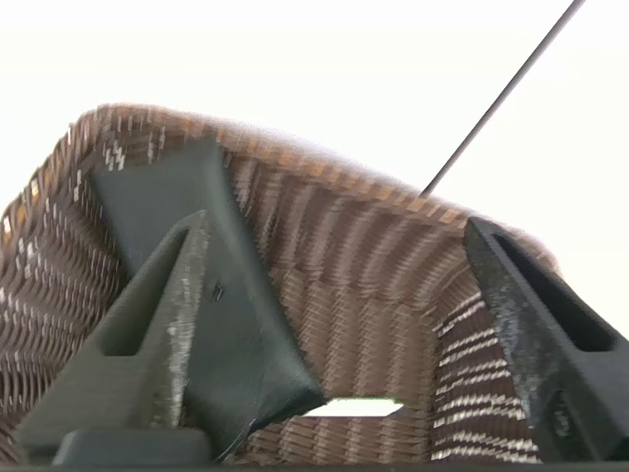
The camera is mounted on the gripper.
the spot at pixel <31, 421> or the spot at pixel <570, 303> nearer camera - The spot at pixel <31, 421>
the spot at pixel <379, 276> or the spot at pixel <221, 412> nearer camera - The spot at pixel <221, 412>
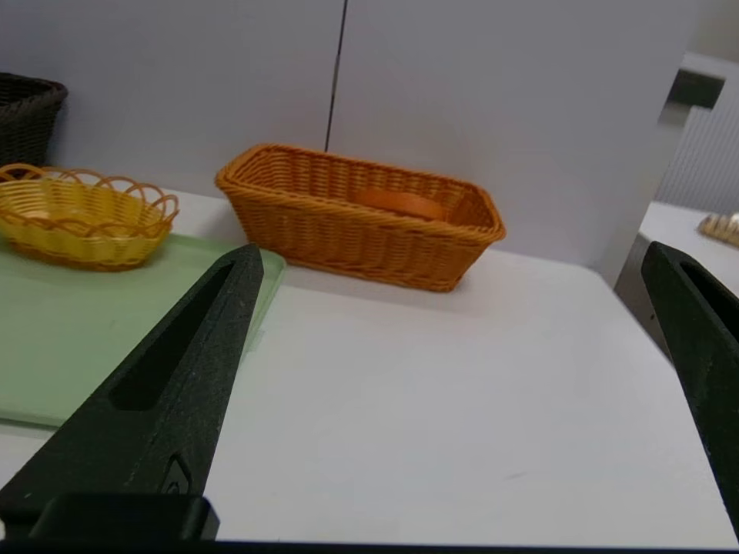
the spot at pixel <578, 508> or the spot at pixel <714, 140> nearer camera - The spot at pixel <578, 508>
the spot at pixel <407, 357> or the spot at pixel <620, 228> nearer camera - The spot at pixel <407, 357>
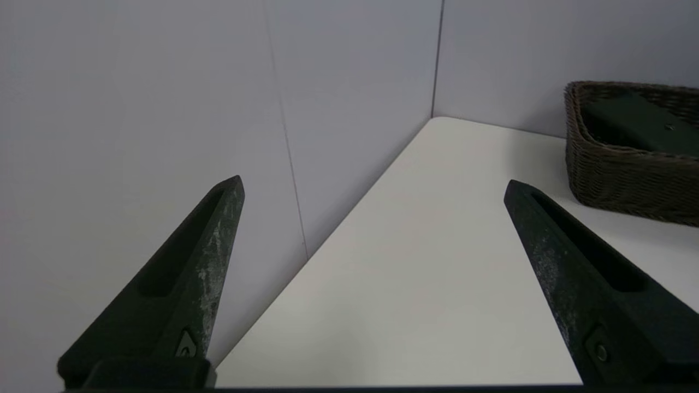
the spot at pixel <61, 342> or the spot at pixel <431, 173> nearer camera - The spot at pixel <61, 342>
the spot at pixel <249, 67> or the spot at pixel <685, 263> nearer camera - The spot at pixel <249, 67>
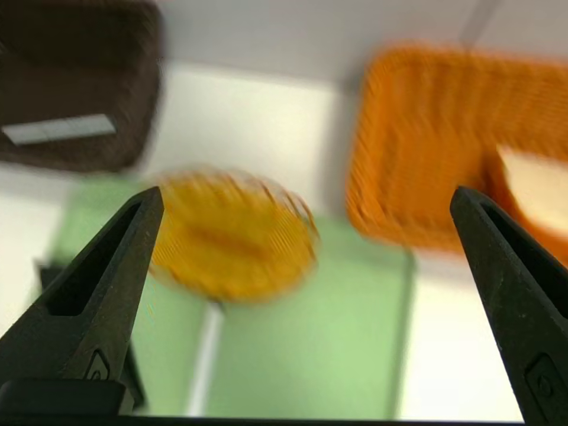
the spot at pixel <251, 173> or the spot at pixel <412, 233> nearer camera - The spot at pixel <412, 233>
